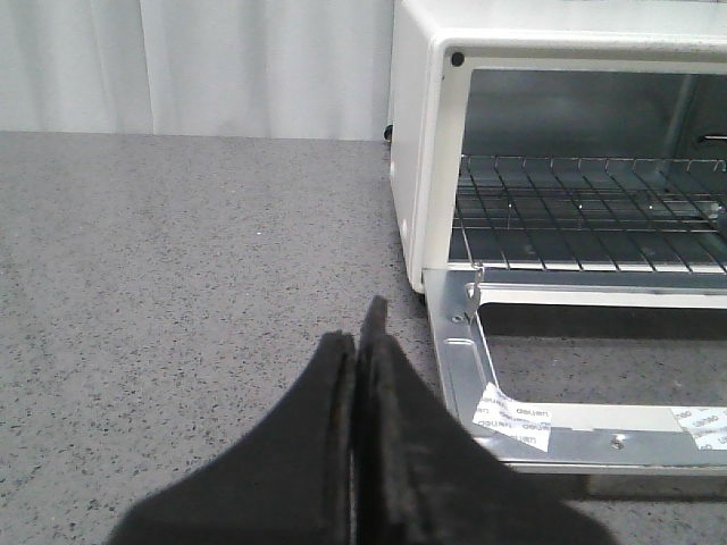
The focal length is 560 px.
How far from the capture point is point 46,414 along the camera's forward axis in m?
0.329

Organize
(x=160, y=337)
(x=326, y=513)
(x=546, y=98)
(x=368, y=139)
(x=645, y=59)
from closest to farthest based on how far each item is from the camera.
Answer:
(x=326, y=513) → (x=645, y=59) → (x=160, y=337) → (x=546, y=98) → (x=368, y=139)

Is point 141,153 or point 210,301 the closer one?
point 210,301

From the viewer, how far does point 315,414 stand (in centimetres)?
8.3

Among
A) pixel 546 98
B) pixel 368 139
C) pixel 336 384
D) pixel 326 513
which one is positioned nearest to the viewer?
pixel 326 513

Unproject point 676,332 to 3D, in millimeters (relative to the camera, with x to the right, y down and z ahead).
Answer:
(228, 62, 411)

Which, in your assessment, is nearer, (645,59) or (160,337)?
(645,59)

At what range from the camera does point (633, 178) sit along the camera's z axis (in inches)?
22.04

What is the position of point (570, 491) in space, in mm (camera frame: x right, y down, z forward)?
(108, 128, 295)

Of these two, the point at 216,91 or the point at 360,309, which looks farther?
the point at 216,91

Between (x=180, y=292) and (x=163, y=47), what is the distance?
1.289 feet

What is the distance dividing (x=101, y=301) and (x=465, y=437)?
40.9cm

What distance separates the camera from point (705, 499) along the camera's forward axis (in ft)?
0.957

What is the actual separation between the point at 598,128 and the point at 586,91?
4.2 centimetres

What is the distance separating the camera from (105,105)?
72.9 centimetres

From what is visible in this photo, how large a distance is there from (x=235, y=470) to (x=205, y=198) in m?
0.551

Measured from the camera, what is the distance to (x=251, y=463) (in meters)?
0.068

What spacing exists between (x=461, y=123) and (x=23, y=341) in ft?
1.075

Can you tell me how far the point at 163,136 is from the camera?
2.450ft

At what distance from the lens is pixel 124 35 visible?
68.6 centimetres

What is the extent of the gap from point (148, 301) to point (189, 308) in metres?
0.034

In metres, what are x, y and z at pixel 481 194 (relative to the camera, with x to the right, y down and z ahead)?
(0.110, -0.049, 0.524)

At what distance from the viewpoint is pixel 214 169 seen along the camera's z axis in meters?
0.656
